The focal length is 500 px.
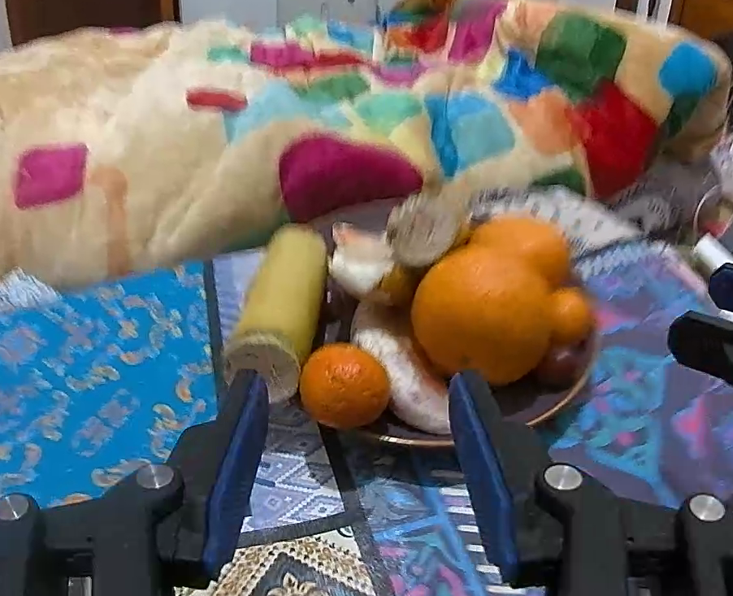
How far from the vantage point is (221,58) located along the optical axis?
0.756 meters

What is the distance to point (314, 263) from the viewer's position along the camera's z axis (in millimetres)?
262

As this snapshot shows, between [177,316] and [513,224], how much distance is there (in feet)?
0.672

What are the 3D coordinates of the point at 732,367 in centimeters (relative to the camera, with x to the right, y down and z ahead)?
(11.1, 2.4, 12.2)

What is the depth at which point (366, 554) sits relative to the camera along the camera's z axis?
18.6 centimetres

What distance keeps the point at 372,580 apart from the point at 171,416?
0.413 feet

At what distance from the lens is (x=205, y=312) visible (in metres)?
0.293

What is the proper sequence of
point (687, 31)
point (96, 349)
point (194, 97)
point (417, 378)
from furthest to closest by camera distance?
point (687, 31)
point (194, 97)
point (96, 349)
point (417, 378)

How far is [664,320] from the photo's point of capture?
0.944 feet

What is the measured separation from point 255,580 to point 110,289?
21.3cm

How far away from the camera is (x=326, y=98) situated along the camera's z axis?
0.643 meters

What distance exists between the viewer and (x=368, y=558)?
0.606 ft

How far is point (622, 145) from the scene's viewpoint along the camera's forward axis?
0.599 metres

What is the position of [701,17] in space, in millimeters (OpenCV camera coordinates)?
(1017, -810, 1069)

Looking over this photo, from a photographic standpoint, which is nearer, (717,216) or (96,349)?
(96,349)

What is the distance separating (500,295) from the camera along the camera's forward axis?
0.207 m

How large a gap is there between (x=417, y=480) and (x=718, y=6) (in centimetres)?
156.5

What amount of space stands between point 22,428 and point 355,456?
7.05 inches

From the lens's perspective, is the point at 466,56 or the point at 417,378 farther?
the point at 466,56

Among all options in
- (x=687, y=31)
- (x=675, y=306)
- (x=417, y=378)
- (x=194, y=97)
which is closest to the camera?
(x=417, y=378)

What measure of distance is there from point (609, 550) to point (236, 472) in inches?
2.49

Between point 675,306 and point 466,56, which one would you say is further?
point 466,56

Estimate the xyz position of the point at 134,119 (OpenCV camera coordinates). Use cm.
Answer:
(-27.7, -20.9, 52.3)
